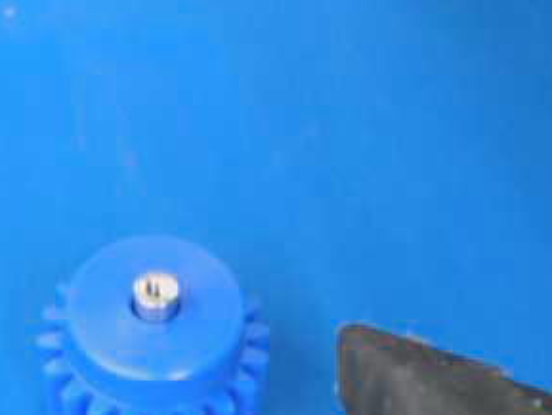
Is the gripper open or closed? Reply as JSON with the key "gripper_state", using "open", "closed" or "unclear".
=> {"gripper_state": "unclear"}
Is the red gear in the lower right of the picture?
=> No, the gear is blue and at the lower left.
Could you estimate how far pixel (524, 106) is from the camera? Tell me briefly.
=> From the viewpoint of this photo, pixel (524, 106) is 46.4 cm away.
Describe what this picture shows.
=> A blue toothed gear with a metal pin through its center sits on a blue surface, with a dark, blunt-ended object reaching in from the lower right.
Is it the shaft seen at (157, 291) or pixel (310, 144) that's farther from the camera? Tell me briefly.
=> As for the shaft seen at (157, 291) and pixel (310, 144), the farther away is pixel (310, 144).
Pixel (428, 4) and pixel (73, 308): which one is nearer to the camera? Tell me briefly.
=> Looking at pixel (428, 4) and pixel (73, 308), the camera sits closer to pixel (73, 308).
